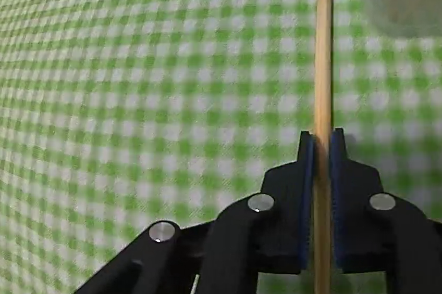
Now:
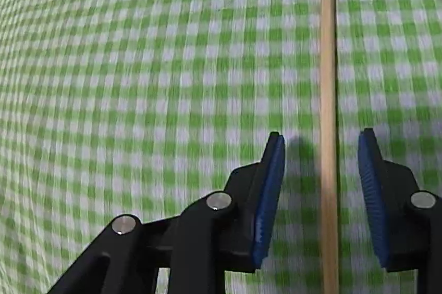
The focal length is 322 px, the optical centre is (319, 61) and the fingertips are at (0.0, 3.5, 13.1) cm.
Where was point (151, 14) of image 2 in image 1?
[124, 32]
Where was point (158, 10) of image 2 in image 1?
[131, 28]
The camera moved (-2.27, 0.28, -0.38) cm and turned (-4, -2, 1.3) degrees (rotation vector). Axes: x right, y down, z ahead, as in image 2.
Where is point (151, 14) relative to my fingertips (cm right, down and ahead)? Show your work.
Match in image 1: (124, 32)
Lens distortion: too large to triangulate
Depth by eye ≈ 17.4 cm
Right of the camera ≈ -10.2 cm
Down from the camera ≈ -2.9 cm
Offset = (right, down, depth) − fingertips = (-10.2, -2.9, 17.4) − (0.0, 3.5, 13.1) = (-10.2, -6.4, 4.3) cm
Between the fingers? no
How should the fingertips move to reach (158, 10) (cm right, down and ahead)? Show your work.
Match in image 1: (131, 28)
Lens distortion: too large to triangulate
Depth by eye ≈ 17.5 cm
Right of the camera ≈ -9.7 cm
Down from the camera ≈ -3.1 cm
Offset = (right, down, depth) − fingertips = (-9.7, -3.1, 17.5) − (0.0, 3.5, 13.1) = (-9.7, -6.6, 4.4) cm
Between the fingers? no
